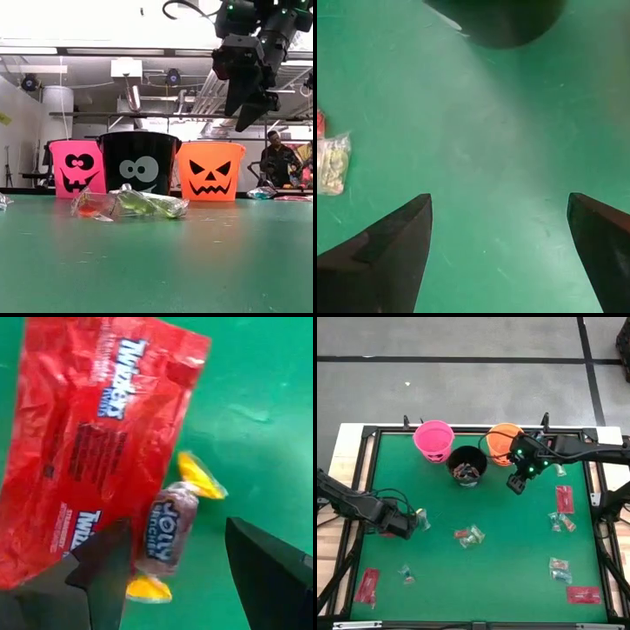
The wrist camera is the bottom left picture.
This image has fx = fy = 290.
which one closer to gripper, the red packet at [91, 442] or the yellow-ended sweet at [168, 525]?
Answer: yellow-ended sweet
